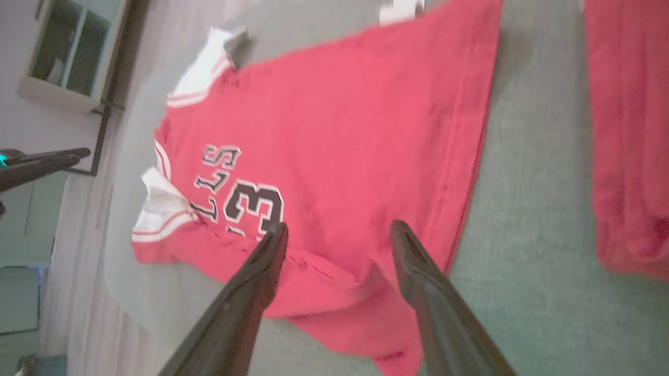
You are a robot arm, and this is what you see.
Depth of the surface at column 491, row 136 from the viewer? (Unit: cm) 14.5
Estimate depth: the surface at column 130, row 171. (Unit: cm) 47.4
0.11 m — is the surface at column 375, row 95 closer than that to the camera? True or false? False.
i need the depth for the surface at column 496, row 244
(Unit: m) 0.139
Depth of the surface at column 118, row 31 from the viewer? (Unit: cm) 160.2
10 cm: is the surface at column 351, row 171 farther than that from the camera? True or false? True.
